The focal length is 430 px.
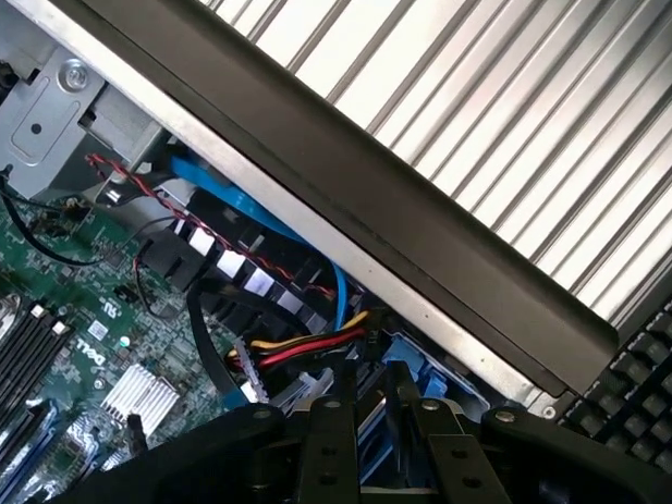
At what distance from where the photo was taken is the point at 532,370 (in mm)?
167

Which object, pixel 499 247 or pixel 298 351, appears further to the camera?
pixel 499 247

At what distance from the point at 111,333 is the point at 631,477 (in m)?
0.347

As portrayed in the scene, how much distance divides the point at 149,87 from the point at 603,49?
13.18 inches

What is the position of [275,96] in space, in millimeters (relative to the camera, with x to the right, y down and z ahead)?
(-24, -60, 167)

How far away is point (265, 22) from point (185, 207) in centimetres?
18.6

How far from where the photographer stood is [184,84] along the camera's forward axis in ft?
0.554

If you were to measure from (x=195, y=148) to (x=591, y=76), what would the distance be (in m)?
0.316

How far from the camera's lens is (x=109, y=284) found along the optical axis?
1.094 feet

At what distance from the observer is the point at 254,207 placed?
6.97 inches

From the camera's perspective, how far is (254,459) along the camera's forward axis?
0.093m

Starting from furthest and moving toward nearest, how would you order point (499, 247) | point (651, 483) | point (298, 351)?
point (499, 247), point (298, 351), point (651, 483)

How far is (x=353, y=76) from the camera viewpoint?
33.8cm

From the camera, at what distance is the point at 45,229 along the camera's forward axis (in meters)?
0.332

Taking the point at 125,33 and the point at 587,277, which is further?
the point at 587,277

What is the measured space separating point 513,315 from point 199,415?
0.873 feet

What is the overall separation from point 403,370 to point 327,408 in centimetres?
4.7

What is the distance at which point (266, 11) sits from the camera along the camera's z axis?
337mm

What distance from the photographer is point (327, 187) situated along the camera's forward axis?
166mm

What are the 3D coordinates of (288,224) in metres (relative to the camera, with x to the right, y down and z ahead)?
(-0.019, -0.011, 0.169)

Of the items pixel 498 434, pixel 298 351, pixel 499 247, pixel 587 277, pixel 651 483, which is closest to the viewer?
pixel 651 483

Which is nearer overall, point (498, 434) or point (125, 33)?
point (498, 434)

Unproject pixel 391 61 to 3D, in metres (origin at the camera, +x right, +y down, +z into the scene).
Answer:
(0.044, -0.150, 0.337)
